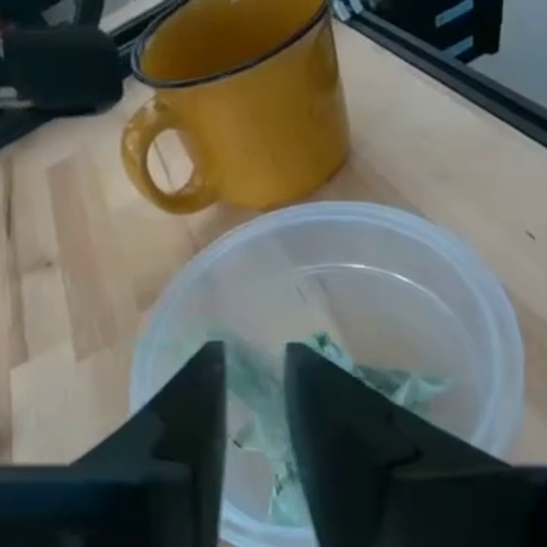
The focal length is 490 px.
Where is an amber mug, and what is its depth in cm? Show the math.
Location: (265, 137)
Edge pixels: (139, 109), (342, 98)
Size in the image = sqrt((342 - 139)**2 + (109 - 98)**2) = 203 px
Physical size ~ 11.0 cm
Distance = focal length * physical size / size in the image = 490 * 11.0 / 203 = 26.6 cm
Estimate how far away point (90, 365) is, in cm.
27.3
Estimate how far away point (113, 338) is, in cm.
28.0
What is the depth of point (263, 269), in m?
0.178
